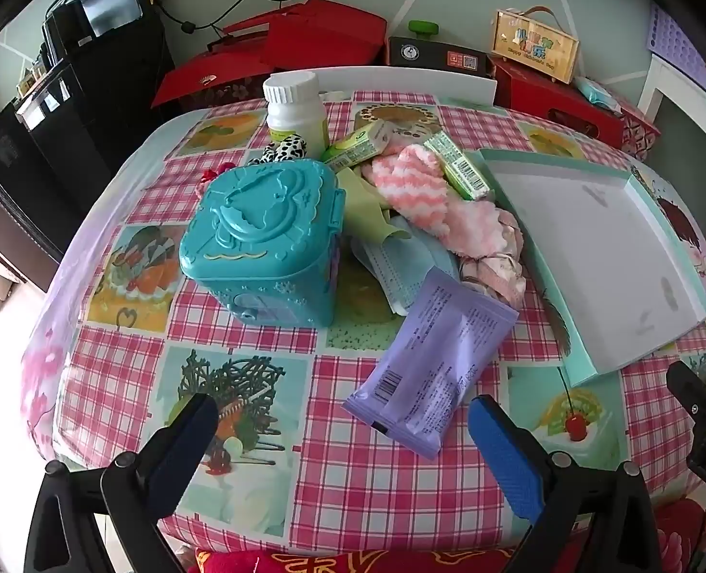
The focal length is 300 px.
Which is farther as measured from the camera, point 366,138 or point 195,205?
point 195,205

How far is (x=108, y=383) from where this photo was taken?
17.4 cm

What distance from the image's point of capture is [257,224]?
13.1 cm

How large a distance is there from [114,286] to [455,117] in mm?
461

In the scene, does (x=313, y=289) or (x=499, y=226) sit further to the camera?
(x=499, y=226)

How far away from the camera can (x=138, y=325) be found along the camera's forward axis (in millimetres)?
202

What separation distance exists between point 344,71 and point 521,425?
1.800 ft

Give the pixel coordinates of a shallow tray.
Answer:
(603, 251)

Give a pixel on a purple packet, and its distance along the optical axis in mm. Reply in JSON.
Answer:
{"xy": [432, 362], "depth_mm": 160}

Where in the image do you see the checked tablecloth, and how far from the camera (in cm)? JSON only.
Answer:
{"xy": [371, 501], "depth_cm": 13.1}

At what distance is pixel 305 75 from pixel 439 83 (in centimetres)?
31.9

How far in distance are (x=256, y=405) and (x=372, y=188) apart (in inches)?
7.64

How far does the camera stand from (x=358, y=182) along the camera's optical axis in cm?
24.7

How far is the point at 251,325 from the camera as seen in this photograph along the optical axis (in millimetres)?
203

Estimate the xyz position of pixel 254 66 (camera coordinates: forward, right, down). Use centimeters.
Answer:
(43.9, -18.4, -43.8)

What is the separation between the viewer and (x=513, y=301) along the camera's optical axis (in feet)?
0.548

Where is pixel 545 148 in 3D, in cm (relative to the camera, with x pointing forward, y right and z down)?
(32.0, 27.1, -20.1)

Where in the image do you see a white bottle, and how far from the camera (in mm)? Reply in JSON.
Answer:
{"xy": [294, 109], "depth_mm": 229}

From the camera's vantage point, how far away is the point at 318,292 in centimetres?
15.5

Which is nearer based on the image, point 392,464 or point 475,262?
point 392,464

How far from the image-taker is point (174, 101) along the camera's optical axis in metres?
0.544

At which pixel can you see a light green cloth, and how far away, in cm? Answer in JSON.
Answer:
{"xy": [366, 207], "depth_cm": 21.7}

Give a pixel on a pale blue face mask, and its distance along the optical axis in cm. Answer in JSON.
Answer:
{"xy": [400, 270], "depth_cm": 19.8}
